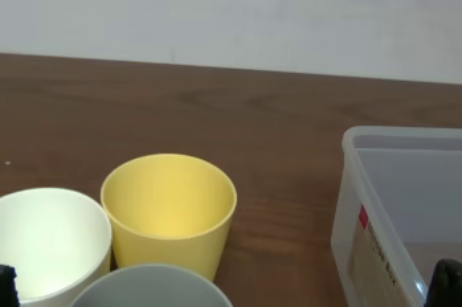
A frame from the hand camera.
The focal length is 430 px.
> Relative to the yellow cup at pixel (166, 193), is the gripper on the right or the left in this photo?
Right
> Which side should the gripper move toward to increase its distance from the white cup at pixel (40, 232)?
Right
